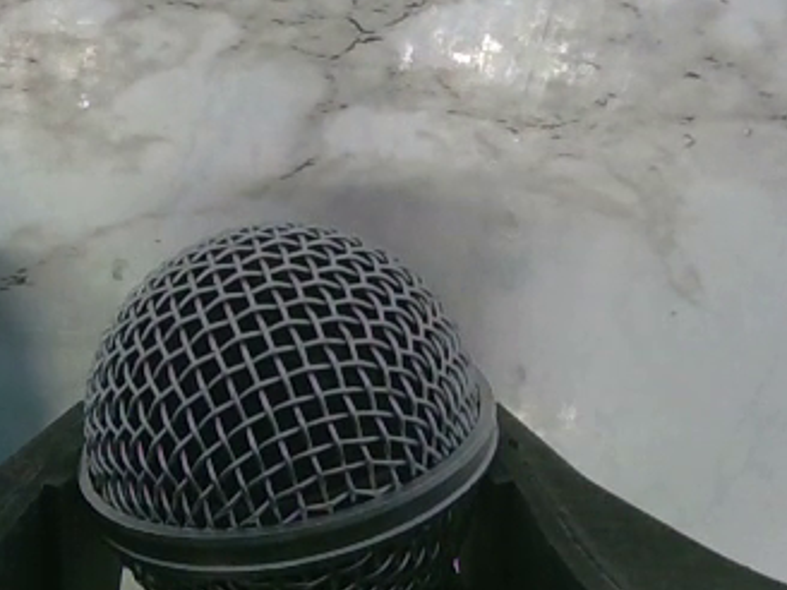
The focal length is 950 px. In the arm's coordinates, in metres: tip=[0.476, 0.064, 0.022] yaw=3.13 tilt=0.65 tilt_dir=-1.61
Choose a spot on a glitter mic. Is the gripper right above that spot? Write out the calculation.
Glitter mic: pixel (291, 413)
Going straight down, the gripper lands at: (294, 422)
Offset right in the image ≈ 0.001 m
Offset up in the image ≈ 0.017 m
Image right, in the arm's axes = (cos(yaw), sin(yaw)) = (cos(3.13), sin(3.13)) = (-1.000, 0.012)
Image up, in the arm's axes = (-sin(yaw), cos(yaw)) = (-0.012, -1.000)
Move = offset right × image right + offset up × image up = 0.001 × (-1.000, 0.012) + 0.017 × (-0.012, -1.000) = (-0.001, -0.017) m
New position = tip + move = (0.476, 0.064) + (-0.001, -0.017) = (0.475, 0.047) m
Length of the move = √((-0.001)² + (-0.017)²) = 0.017 m
Lined up (within 0.02 m)? 0.017 < 0.02, so yes
